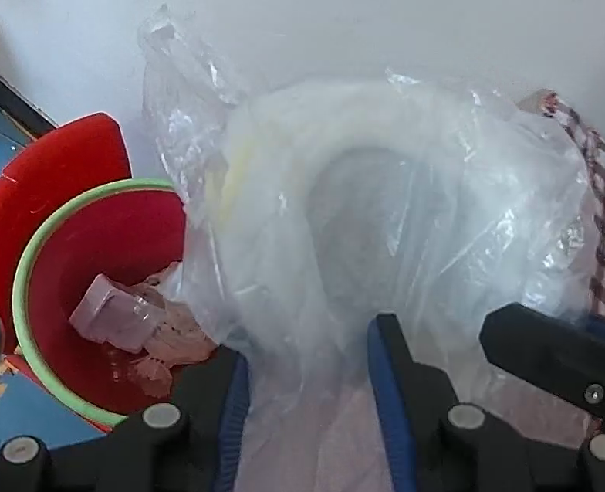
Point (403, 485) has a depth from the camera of 7.5cm.
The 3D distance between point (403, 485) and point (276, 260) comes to 6.7cm.
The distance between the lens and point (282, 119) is 12.9cm.
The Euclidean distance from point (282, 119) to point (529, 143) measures 8.2cm.
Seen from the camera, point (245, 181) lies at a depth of 12.4cm.
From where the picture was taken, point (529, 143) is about 14.0cm away.
